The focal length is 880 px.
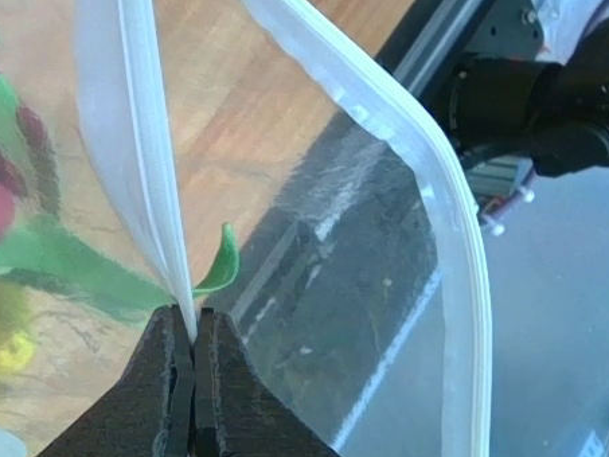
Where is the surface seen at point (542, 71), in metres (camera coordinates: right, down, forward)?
(0.141, -0.095, 0.547)

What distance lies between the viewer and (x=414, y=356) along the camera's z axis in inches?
24.59

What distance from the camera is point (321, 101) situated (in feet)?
1.68

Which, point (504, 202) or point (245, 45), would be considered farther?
point (504, 202)

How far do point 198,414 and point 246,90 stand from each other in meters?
0.38

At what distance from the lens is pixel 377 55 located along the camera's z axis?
0.54 m

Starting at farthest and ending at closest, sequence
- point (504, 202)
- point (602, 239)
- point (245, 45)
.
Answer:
point (602, 239)
point (504, 202)
point (245, 45)

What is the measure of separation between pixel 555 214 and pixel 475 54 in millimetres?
198

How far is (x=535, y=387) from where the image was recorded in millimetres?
773

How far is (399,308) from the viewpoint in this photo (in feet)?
1.96

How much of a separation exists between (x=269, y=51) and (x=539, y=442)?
19.10 inches

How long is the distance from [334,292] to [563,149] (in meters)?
0.16

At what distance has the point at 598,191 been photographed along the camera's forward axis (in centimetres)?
79.3

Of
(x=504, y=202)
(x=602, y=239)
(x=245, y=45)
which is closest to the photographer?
(x=245, y=45)

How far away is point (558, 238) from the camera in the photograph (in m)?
0.75

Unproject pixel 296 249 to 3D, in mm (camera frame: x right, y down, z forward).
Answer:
(-7, 12, 520)

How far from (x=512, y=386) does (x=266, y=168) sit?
357 millimetres

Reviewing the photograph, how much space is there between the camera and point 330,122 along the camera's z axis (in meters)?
0.52

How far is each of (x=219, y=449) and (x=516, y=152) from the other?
19.45 inches

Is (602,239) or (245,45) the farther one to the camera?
(602,239)

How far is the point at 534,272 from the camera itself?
2.400 ft

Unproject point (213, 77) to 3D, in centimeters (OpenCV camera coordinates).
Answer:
(-4.8, -7.8, 44.8)
